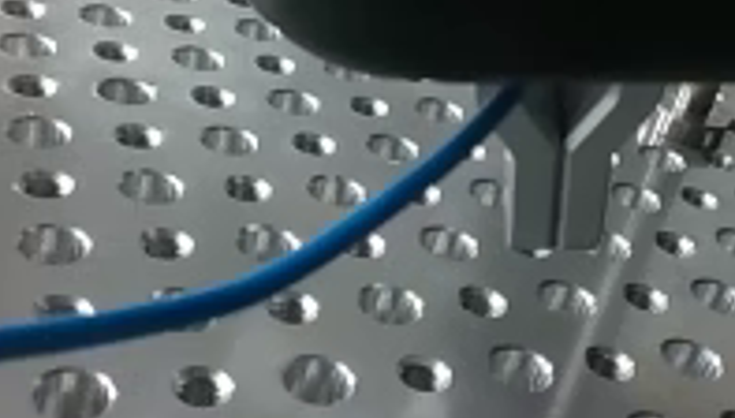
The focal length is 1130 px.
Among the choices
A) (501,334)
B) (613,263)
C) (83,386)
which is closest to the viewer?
(83,386)

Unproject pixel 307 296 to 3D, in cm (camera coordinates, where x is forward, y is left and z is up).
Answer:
(15.5, 0.8, -1.2)

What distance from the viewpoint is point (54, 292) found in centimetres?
14.5

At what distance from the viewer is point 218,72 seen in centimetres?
20.4

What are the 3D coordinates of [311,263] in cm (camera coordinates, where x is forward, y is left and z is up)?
(15.2, 0.7, -0.7)

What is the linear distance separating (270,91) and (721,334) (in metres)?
0.088

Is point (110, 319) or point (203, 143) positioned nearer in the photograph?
point (110, 319)

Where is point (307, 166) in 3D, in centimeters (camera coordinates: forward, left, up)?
(18.3, 1.0, 0.7)

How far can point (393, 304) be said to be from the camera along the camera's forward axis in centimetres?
16.0

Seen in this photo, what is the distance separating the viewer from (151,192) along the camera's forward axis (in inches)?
6.76

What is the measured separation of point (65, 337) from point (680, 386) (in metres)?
0.081

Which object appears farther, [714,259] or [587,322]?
[714,259]

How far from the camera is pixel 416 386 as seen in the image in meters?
0.149

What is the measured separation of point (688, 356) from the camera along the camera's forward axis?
0.540 ft

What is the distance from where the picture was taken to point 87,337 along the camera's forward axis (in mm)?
137

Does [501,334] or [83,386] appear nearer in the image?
[83,386]

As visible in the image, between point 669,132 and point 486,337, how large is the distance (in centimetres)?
9.0

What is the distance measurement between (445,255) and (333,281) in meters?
0.023

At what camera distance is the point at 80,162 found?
170 millimetres

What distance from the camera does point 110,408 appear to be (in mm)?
130

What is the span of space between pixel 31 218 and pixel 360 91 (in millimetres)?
73

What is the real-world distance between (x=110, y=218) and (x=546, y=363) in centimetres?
6.3

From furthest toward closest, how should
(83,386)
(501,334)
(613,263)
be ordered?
(613,263) > (501,334) > (83,386)
